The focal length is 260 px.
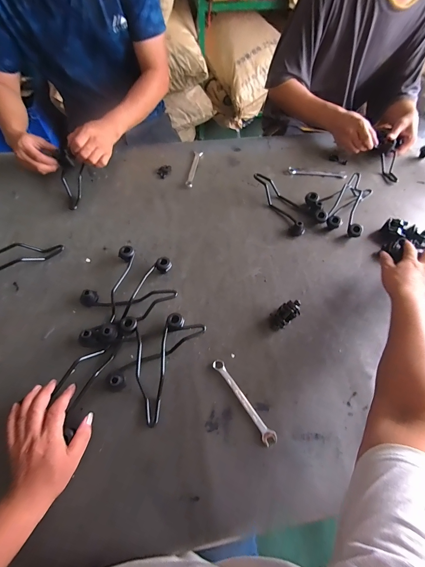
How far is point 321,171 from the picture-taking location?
76.8 centimetres

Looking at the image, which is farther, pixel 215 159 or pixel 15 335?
pixel 215 159

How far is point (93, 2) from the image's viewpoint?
0.62 m

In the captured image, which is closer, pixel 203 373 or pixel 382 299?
pixel 203 373

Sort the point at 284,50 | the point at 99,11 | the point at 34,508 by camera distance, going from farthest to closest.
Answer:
1. the point at 284,50
2. the point at 99,11
3. the point at 34,508

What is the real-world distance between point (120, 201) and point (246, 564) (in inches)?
27.72

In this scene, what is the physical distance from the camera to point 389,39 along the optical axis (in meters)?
0.76

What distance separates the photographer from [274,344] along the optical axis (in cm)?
52.5

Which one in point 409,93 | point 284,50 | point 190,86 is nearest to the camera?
point 284,50

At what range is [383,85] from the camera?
90.9cm

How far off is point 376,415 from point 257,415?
0.19 metres

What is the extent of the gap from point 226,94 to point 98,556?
1.92 meters

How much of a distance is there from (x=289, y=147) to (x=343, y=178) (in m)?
0.19

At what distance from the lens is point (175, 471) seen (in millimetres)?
425

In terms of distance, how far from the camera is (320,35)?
72.6 cm

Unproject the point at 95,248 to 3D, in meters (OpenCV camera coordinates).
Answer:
(-0.278, -0.082, 0.618)

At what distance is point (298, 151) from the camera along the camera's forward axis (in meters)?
0.79

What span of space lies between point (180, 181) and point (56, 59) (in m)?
0.46

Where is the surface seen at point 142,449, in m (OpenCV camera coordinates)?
(-0.118, 0.279, 0.441)

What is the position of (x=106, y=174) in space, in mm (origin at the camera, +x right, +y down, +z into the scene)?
(-299, -308, 734)

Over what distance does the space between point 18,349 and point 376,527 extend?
0.60 meters

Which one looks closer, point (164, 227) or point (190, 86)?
point (164, 227)

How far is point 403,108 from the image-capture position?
78.4cm
